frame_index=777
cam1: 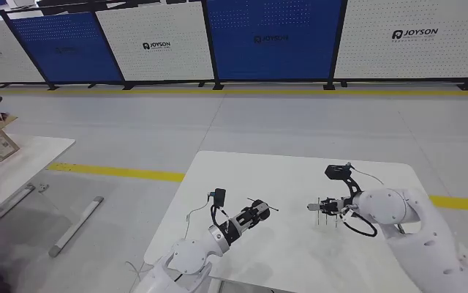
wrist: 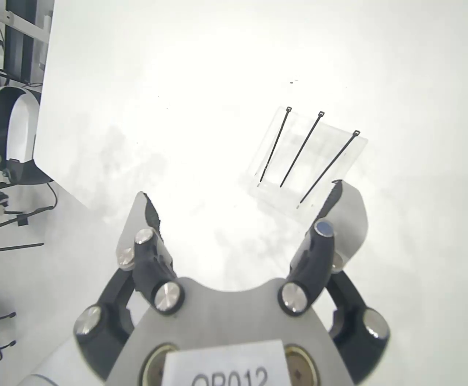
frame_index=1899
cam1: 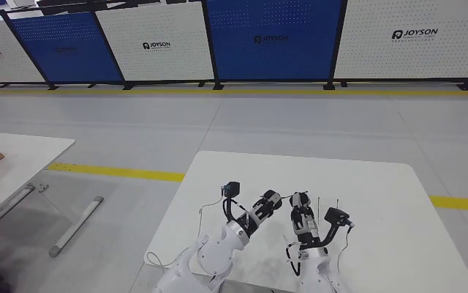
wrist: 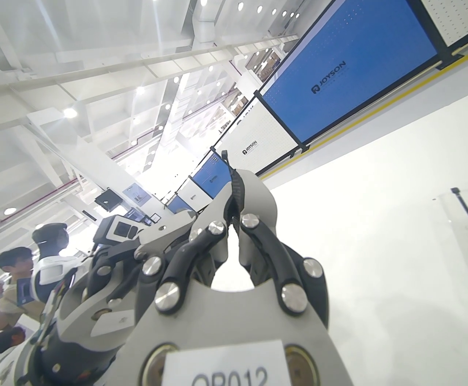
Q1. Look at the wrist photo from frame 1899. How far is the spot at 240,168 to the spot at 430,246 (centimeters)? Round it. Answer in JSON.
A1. {"value_cm": 303}

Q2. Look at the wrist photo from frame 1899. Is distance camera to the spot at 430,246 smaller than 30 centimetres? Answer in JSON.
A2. {"value": true}

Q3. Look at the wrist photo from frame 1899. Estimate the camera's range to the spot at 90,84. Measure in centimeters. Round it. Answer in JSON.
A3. {"value_cm": 500}

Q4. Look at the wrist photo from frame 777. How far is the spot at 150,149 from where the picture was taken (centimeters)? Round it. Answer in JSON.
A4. {"value_cm": 30}

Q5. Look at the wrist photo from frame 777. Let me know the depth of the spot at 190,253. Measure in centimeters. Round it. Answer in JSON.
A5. {"value_cm": 28}

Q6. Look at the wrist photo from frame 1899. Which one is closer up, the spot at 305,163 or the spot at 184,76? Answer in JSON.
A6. {"value": "spot at 305,163"}

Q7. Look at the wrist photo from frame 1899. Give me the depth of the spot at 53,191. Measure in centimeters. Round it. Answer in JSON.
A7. {"value_cm": 598}

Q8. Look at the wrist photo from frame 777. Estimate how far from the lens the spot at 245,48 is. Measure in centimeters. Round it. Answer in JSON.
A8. {"value_cm": 22}

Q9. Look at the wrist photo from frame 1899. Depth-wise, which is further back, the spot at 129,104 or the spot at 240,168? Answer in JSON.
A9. {"value": "spot at 129,104"}

